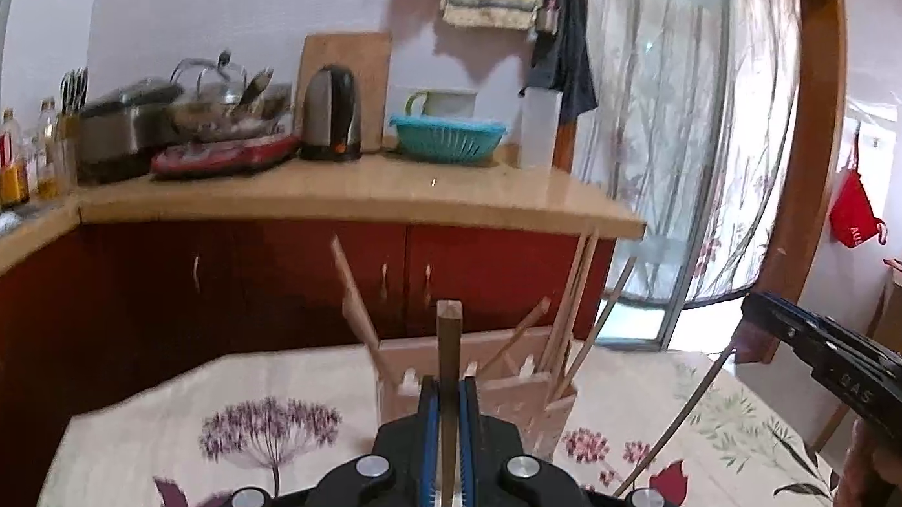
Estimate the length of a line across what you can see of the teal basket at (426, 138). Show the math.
True size ≈ 23.7 cm
Edges: (397, 136), (497, 144)
Size in pixels = √((497 − 397)² + (144 − 136)²) = 100 px
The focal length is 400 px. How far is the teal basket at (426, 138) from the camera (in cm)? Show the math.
Distance from the camera = focal length × true size / size in pixels = 400 × 23.7 / 100 = 94.8 cm
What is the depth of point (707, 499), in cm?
33.6
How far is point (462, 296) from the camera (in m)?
0.703
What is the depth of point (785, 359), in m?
1.702
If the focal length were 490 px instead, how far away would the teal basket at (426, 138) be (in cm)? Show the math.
Distance from the camera = focal length × true size / size in pixels = 490 × 23.7 / 100 = 116.1 cm
